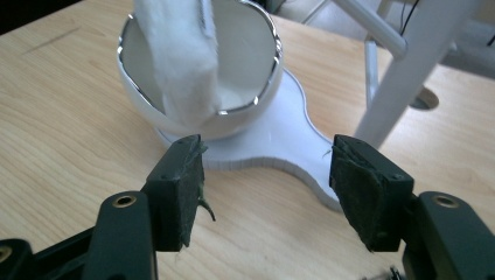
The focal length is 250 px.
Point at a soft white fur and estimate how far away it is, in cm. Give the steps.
Position in the image: (182, 48)
Endpoints: (155, 65), (216, 56)
Apparent span = √((216 - 155)² + (65 - 56)²) = 62 px
True span ≈ 3.2 cm
Depth = focal length · true span / apparent span = 250 · 3.2 / 62 = 12.9 cm
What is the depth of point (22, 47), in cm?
35.6
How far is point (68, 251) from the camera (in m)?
0.061
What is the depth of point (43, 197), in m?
0.217
